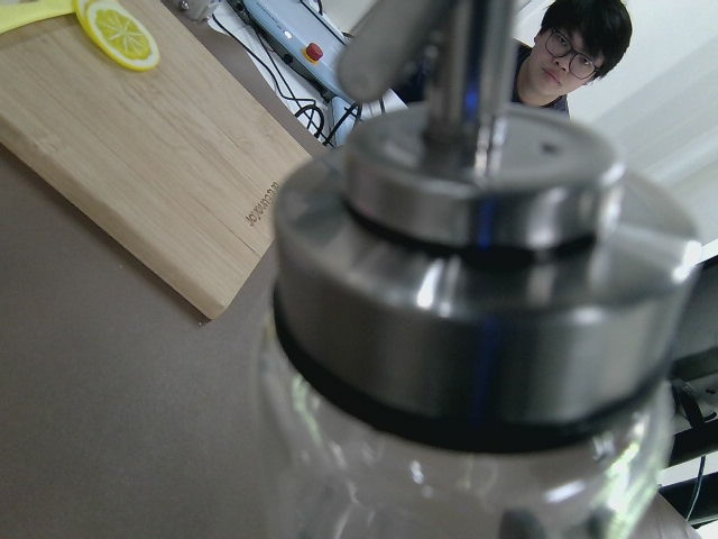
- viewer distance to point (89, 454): 25.0 cm.
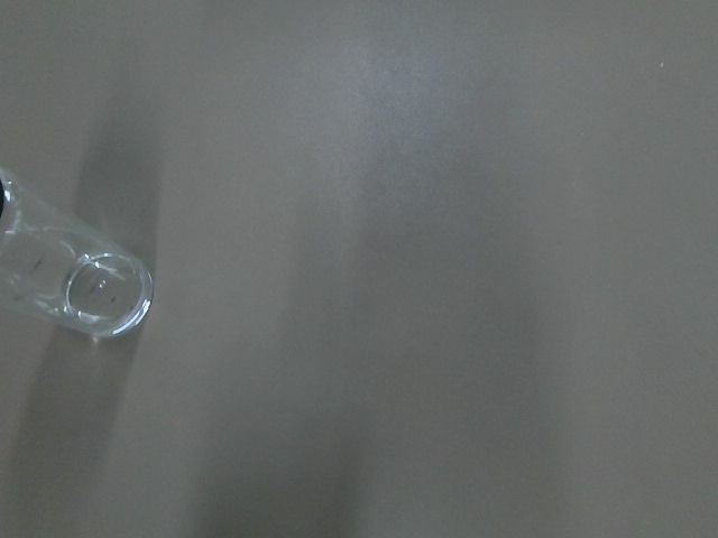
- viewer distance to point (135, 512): 32.8 cm.
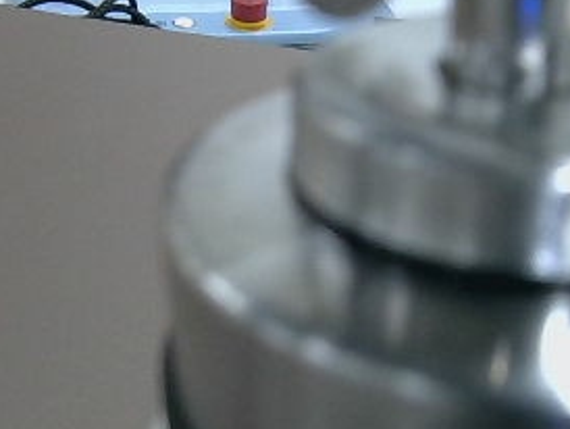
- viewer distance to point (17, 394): 29.8 cm.
